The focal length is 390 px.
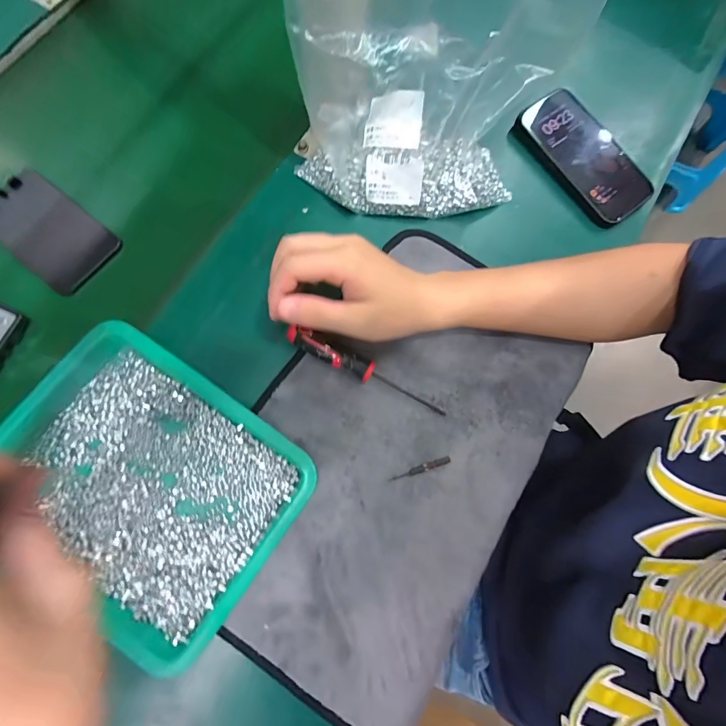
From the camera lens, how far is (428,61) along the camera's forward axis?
0.293 metres

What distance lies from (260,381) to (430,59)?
0.926 ft

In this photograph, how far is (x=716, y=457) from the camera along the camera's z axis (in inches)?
8.81

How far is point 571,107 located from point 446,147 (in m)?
0.160

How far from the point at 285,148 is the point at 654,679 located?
1.627ft

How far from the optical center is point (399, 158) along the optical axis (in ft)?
1.094

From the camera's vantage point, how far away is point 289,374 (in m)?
0.334

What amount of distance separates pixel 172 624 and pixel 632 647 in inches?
11.94

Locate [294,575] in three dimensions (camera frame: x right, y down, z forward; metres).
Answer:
(-0.053, 0.166, 0.298)

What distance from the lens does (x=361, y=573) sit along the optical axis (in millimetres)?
301

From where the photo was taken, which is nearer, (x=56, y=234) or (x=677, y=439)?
(x=677, y=439)

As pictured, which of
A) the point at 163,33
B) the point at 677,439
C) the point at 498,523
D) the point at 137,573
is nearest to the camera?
the point at 677,439

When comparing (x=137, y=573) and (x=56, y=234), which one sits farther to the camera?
(x=56, y=234)

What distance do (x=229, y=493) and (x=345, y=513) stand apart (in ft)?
0.309

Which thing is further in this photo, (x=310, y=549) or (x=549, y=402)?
(x=549, y=402)

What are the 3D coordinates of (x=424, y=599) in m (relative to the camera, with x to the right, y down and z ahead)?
(0.049, 0.187, 0.300)

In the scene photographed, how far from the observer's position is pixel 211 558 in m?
0.289

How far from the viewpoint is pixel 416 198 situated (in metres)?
0.360

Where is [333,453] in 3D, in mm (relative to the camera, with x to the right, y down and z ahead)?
(-25, 76, 323)

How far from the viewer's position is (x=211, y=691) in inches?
11.42

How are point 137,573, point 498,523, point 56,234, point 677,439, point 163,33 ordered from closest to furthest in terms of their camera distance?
point 677,439 < point 137,573 < point 498,523 < point 56,234 < point 163,33

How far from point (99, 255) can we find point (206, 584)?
0.304m

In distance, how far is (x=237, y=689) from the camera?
0.960 feet
